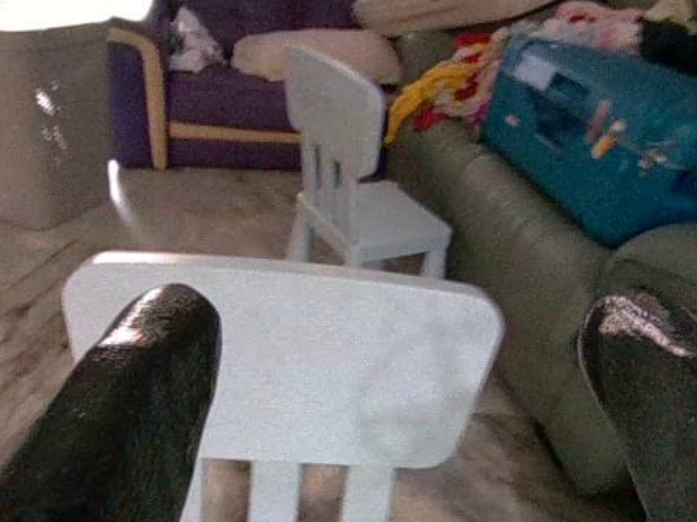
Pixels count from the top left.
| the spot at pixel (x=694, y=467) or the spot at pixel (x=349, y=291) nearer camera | The spot at pixel (x=694, y=467) |
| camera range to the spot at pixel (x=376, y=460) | 21.4 inches |
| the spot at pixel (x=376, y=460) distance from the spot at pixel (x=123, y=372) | 19.8 inches |
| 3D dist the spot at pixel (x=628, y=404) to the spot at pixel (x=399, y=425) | 18.3 inches |
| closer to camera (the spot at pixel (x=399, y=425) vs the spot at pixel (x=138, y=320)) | The spot at pixel (x=138, y=320) |
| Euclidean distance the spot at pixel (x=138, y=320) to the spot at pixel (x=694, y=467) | 3.1 inches |
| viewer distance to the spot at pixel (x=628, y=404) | 3.4 inches |
